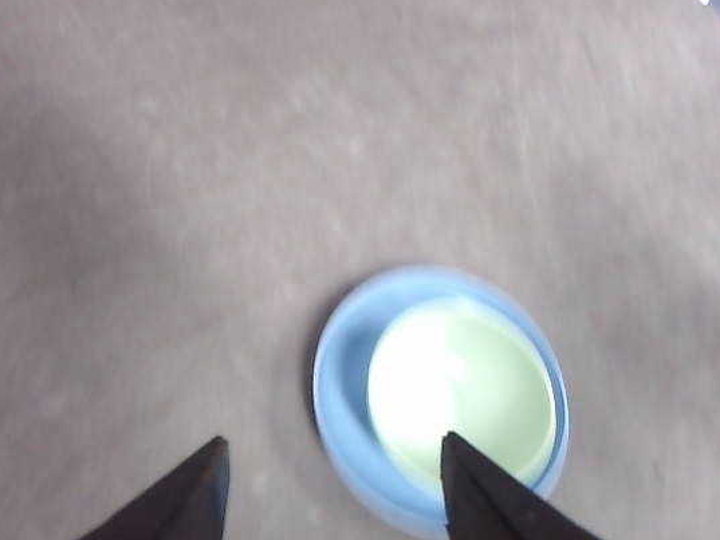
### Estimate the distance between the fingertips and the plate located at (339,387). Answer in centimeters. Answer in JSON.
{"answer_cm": 33.5}

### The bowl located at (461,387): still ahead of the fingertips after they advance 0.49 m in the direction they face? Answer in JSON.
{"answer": false}

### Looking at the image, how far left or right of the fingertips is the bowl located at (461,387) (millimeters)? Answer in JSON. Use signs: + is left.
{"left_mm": -98}

